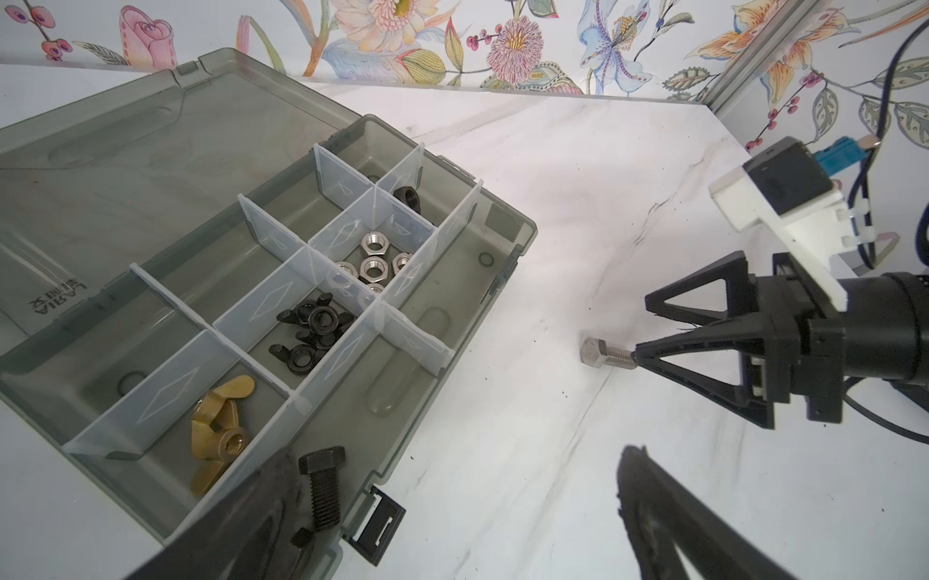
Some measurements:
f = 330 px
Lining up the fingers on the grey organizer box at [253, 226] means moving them 6.3 inches left and 0.3 inches up.
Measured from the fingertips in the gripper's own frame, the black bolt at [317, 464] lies 3.3 inches left, 3.6 inches down and 2.7 inches forward.
